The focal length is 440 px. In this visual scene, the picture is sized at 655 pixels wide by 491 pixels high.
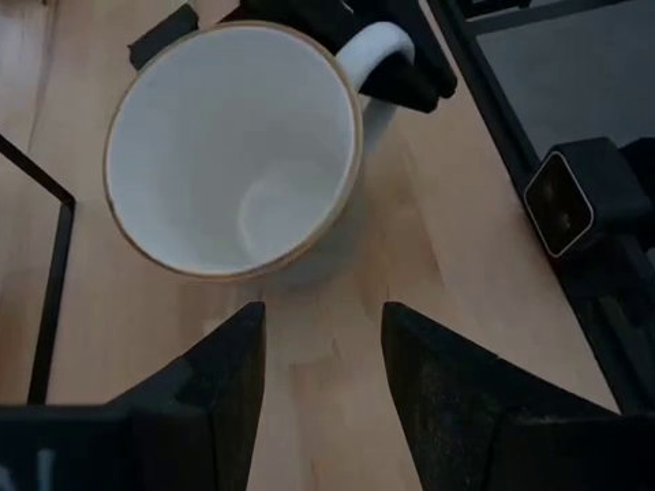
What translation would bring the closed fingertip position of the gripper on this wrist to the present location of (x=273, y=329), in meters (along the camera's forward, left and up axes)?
(0.142, 0.032, -0.028)

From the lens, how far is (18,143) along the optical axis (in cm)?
33.9

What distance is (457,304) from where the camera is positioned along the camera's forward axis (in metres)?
0.251

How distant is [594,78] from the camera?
4.346 ft

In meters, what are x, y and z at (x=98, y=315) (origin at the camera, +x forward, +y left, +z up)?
(0.264, 0.143, -0.044)

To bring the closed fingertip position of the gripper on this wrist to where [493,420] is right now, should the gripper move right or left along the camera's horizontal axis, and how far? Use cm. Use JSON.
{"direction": "right", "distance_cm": 2.2}

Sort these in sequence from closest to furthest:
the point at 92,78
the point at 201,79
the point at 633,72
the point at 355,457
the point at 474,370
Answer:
the point at 474,370 → the point at 201,79 → the point at 355,457 → the point at 92,78 → the point at 633,72

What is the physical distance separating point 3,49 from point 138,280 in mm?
310

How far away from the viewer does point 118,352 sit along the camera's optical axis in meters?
0.251

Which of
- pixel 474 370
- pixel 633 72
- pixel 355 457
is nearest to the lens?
pixel 474 370

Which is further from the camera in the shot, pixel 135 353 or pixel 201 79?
pixel 135 353

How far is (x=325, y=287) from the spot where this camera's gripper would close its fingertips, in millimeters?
152

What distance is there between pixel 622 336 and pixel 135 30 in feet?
1.424

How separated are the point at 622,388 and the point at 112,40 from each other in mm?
456

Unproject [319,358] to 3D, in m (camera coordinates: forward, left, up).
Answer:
(0.242, 0.005, -0.062)

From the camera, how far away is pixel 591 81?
1.321 metres

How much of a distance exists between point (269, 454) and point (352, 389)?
0.054 m

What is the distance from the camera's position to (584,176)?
8.61 inches

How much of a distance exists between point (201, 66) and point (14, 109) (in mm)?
313

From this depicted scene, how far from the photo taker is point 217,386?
64 millimetres

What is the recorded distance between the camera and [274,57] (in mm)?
147

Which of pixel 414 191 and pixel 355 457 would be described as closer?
pixel 355 457

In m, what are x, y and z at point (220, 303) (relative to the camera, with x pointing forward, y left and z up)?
(0.262, 0.065, -0.035)

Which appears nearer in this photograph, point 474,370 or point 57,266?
point 474,370

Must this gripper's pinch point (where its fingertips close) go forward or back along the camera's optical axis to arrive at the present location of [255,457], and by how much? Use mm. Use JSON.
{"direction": "forward", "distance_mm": 111}

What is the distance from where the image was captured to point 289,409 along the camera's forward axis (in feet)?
0.756

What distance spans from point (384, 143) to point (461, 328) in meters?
0.134
